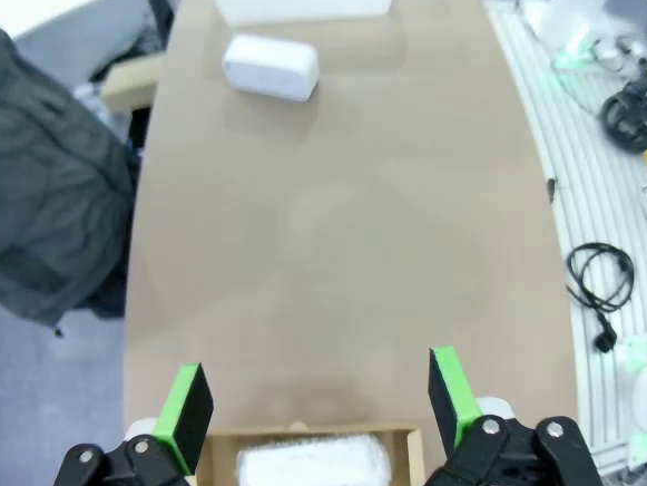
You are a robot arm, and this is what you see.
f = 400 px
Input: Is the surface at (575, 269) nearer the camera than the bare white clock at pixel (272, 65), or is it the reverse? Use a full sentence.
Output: Between the surface at (575, 269) and the bare white clock at pixel (272, 65), the one closer to the camera is the bare white clock at pixel (272, 65).
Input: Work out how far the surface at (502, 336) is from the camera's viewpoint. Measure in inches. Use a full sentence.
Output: The distance from the camera to the surface at (502, 336) is 18.4 inches.
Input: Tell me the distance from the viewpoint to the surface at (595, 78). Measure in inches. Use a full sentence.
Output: From the viewpoint of this photo, the surface at (595, 78) is 29.3 inches away.
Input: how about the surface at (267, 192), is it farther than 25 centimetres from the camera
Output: yes
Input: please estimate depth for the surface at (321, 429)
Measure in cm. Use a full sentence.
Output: The estimated depth of the surface at (321, 429) from the camera is 38.9 centimetres.
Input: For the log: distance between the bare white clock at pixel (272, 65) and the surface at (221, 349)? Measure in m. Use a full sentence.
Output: Between the bare white clock at pixel (272, 65) and the surface at (221, 349), the distance is 0.388 metres.
